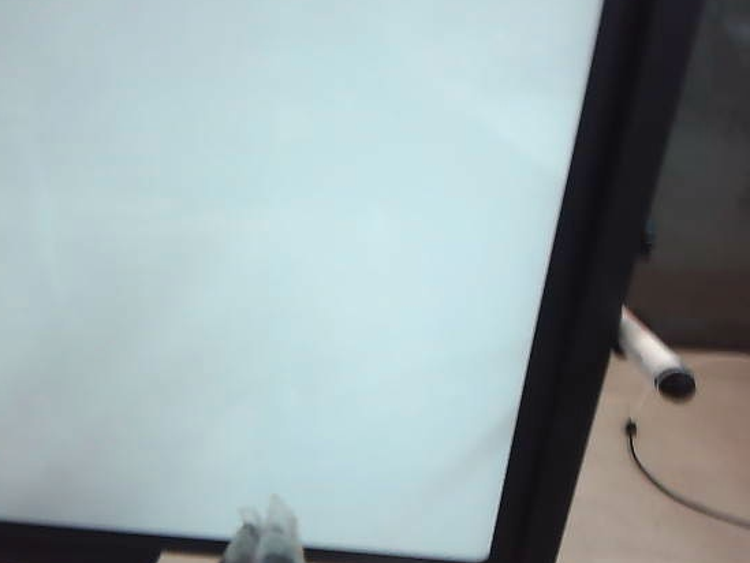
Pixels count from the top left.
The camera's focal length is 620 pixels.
How far ahead along the tool axis is the pen @ (655, 357) from the TCP?
174 mm
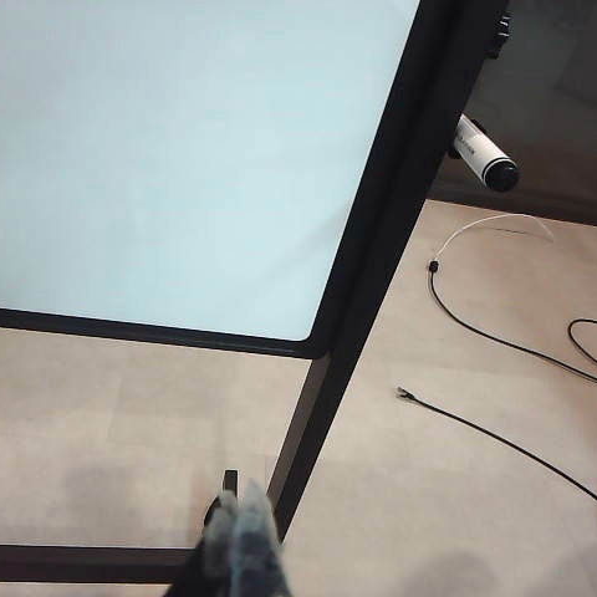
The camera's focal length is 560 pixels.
How far ahead along the tool axis is the pen from the TCP?
209 mm
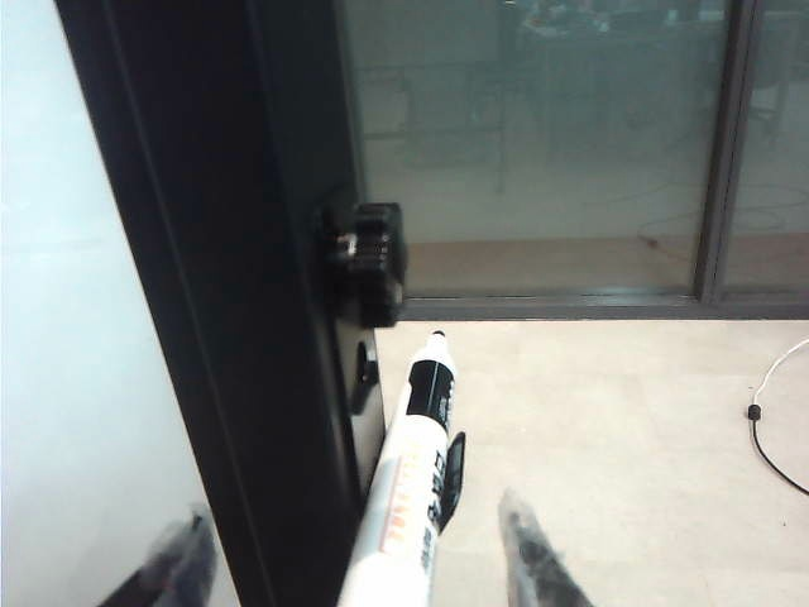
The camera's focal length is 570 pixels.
How far ahead along the tool axis is the black knob bracket @ (368, 259) from the TCP?
23 mm
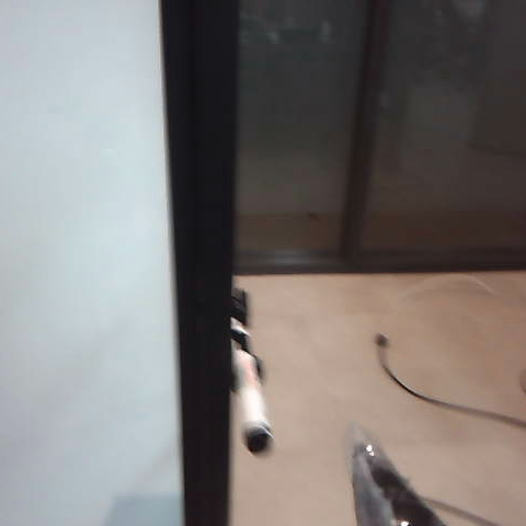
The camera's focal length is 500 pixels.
How far ahead along the tool axis is the pen @ (248, 400) from the TCP?
156 mm
